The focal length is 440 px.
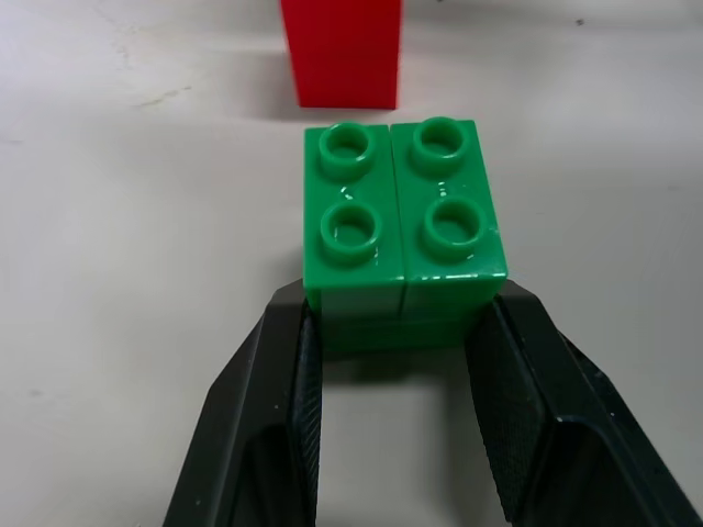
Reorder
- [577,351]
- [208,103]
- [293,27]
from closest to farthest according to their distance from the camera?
[577,351], [293,27], [208,103]

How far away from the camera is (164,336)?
9.8 cm

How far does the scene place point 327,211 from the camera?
2.96 inches

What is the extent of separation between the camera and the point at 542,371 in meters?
0.064

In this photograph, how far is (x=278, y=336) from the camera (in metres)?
0.073

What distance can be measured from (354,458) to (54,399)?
0.220 feet

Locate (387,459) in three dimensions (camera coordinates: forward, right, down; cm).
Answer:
(8.4, 0.7, 3.8)

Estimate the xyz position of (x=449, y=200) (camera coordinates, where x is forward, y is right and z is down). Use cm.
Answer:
(7.5, 1.7, -1.1)

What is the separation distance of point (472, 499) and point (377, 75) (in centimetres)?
10.4

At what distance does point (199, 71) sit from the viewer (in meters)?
0.143

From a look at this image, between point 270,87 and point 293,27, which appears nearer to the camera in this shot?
point 293,27

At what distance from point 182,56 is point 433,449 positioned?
0.474ft

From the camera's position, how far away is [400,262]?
7.3cm

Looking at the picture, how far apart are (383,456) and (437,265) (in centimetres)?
4.0

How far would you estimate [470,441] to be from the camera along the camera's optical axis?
83 mm

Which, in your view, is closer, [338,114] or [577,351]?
[577,351]

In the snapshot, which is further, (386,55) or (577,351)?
(386,55)

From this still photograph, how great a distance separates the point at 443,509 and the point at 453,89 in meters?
0.114

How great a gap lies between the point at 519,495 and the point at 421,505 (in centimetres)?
2.0

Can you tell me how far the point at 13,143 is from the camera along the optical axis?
0.131m

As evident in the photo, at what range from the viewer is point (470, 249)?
7.1 cm

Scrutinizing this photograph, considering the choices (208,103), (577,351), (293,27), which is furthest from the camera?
(208,103)

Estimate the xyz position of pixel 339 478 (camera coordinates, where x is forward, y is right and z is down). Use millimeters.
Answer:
(83, -2, 41)
